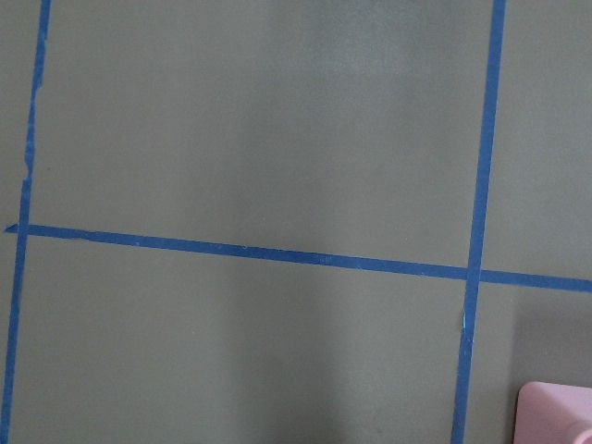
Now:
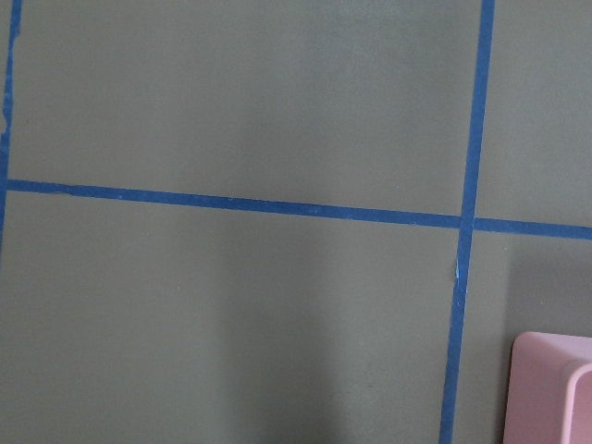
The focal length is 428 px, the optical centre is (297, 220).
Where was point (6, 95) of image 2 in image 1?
[28, 143]
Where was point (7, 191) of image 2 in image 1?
[28, 236]
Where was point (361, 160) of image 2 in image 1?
[370, 212]
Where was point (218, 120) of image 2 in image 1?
[233, 171]
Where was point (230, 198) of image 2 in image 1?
[244, 246]
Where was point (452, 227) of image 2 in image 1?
[459, 278]
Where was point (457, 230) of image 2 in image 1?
[464, 282]
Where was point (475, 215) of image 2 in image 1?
[482, 268]
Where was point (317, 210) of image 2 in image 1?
[328, 259]
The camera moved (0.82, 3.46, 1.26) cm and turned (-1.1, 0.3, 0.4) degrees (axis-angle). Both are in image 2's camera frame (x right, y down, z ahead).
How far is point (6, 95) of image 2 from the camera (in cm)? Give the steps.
Same point in image 1: (28, 143)
Lens distortion: small
Corrected for the turn = (28, 143) rotated by (1.1, -0.3, -0.4) degrees = (23, 136)
Shift in y = 136 − 95 = 41 px
Pixels from centre = 136 − 220 = -84 px
Depth = (focal length × move down − pixels from centre × move ahead) ÷ shift = (428 × 3.46 − (-84) × 1.26) ÷ 41 = (1480.88 − (-105.84)) ÷ 41 = 1586.72 ÷ 41 = 38.7 cm
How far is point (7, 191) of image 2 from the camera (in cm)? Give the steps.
Same point in image 1: (28, 236)
Lens distortion: small
Corrected for the turn = (28, 236) rotated by (1.1, -0.3, -0.4) degrees = (25, 230)
Shift in y = 230 − 191 = 39 px
Pixels from centre = 230 − 220 = 10 px
Depth = (focal length × move down − pixels from centre × move ahead) ÷ shift = (428 × 3.46 − 10 × 1.26) ÷ 39 = (1480.88 − 12.6) ÷ 39 = 1468.28 ÷ 39 = 37.6 cm
